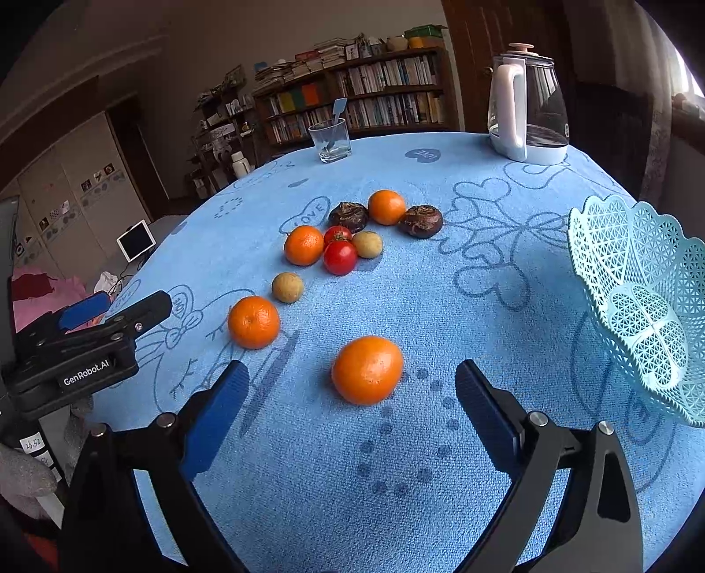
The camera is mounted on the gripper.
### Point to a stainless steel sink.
This image doesn't seem to have a stainless steel sink in it.

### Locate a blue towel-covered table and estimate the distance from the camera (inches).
(397,463), 4.4 inches

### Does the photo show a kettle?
Yes

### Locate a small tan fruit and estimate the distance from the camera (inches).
(287,288), 8.3 inches

